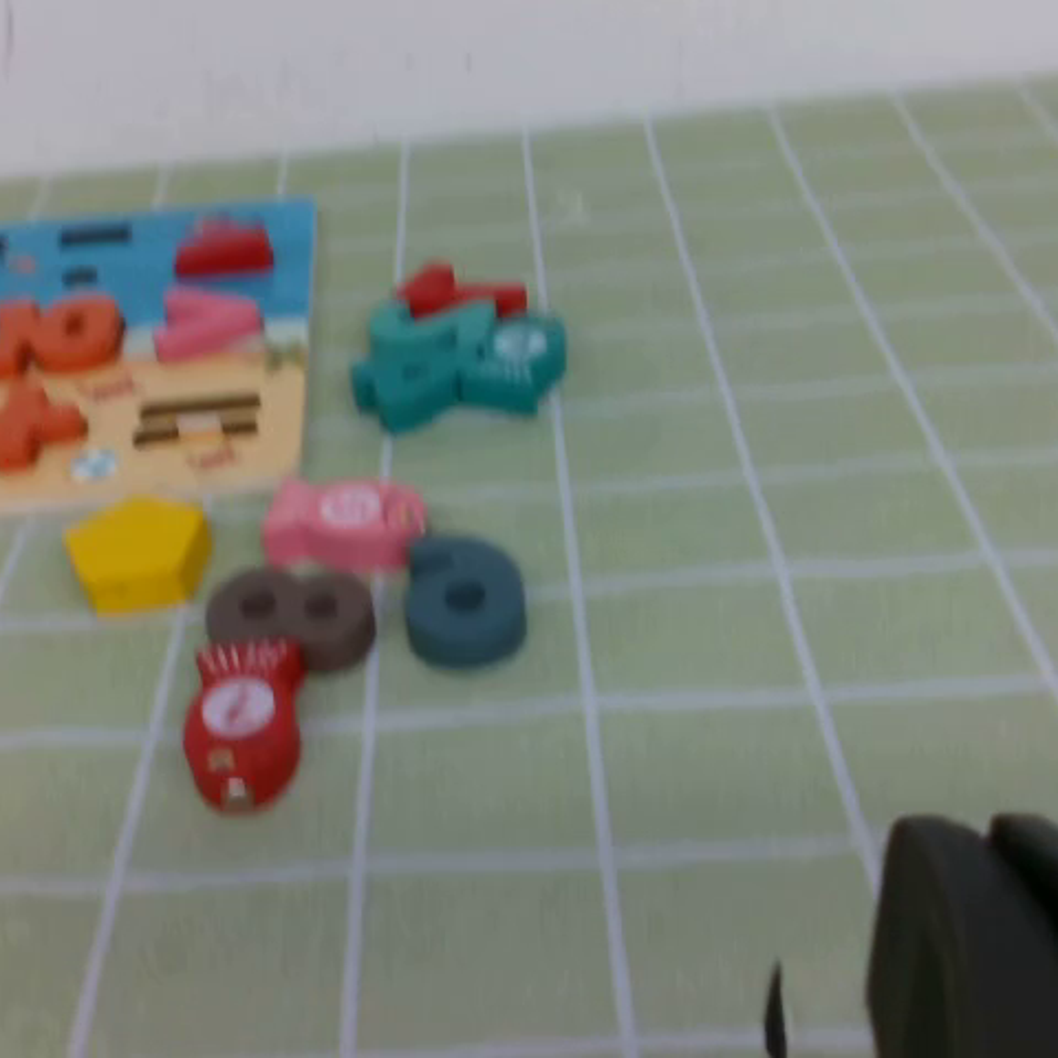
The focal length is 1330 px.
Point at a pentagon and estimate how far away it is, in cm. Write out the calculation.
Location: (139, 547)
Endpoints: (71, 564), (213, 542)
Apparent size = sqrt((213 - 71)**2 + (564 - 542)**2) = 144 px
True size ~ 3.5 cm
Depth = focal length * true size / apparent size = 1330 * 3.5 / 144 = 32.3 cm
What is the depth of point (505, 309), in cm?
39.4
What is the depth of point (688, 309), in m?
0.399
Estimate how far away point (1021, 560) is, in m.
0.308
